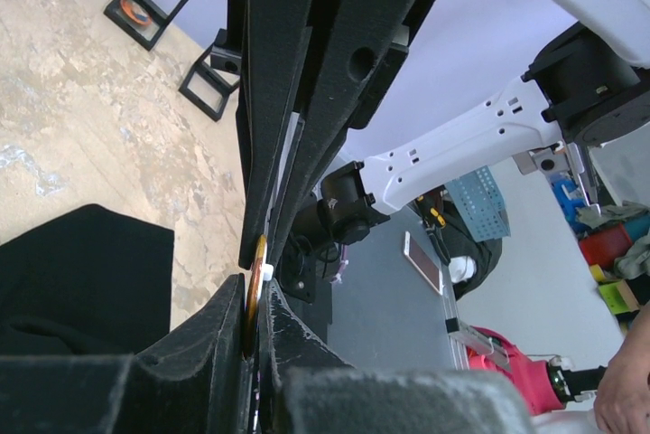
1. Give me the depth of the black cloth at <63, 293>.
(a) 63.9 centimeters
(b) 127.7 centimeters
(c) 32.0 centimeters
c
2. Lateral shift needed to align the end effector with the black cloth at <63, 293>?
(a) left by 16.5 centimeters
(b) right by 16.5 centimeters
a
